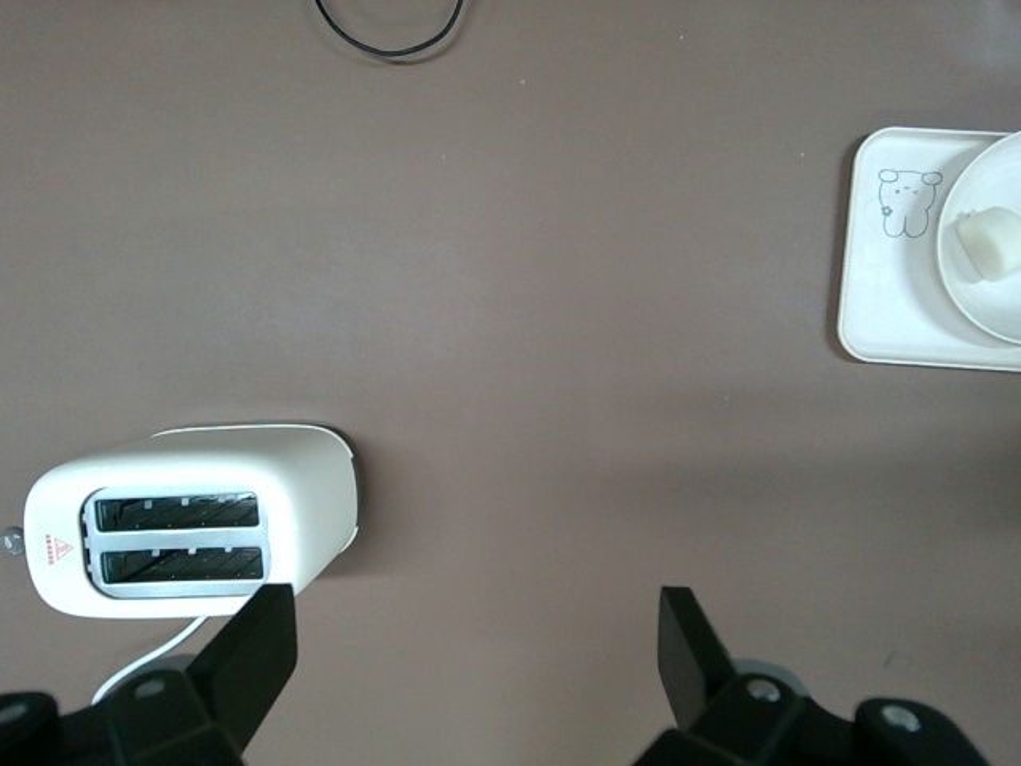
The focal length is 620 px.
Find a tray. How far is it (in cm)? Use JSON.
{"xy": [898, 318], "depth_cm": 59.7}
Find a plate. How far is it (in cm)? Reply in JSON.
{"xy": [991, 182], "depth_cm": 58.5}
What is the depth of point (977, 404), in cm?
60.6
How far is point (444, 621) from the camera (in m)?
0.638
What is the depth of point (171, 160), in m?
0.607
